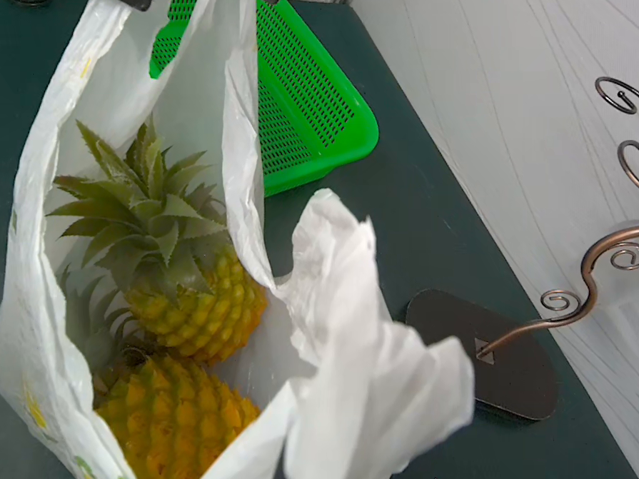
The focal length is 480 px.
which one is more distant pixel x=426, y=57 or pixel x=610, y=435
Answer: That's pixel x=426, y=57.
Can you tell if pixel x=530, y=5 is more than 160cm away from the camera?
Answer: No.
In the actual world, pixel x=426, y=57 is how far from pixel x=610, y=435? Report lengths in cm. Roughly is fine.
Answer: They're about 59cm apart.
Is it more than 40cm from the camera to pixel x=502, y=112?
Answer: Yes.
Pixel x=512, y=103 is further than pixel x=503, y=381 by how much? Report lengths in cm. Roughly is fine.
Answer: Approximately 9cm.
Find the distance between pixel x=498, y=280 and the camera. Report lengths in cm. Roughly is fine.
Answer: 74cm, roughly.
